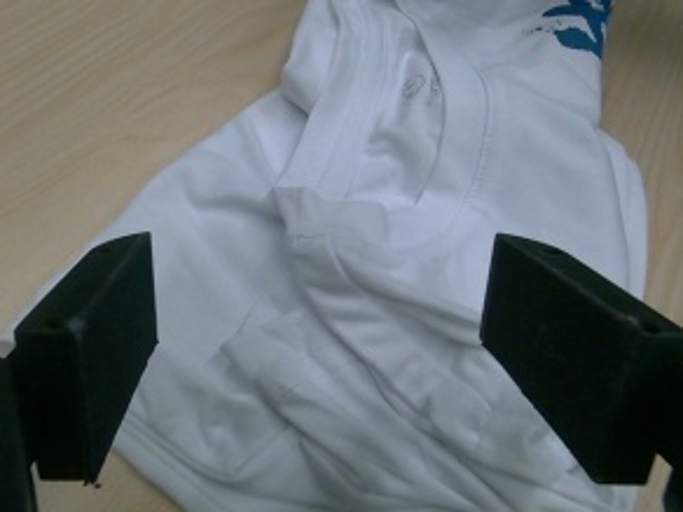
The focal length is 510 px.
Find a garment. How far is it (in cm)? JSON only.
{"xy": [328, 400], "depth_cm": 14.5}
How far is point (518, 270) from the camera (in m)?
0.089
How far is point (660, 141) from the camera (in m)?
0.215
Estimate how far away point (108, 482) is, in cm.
13.0
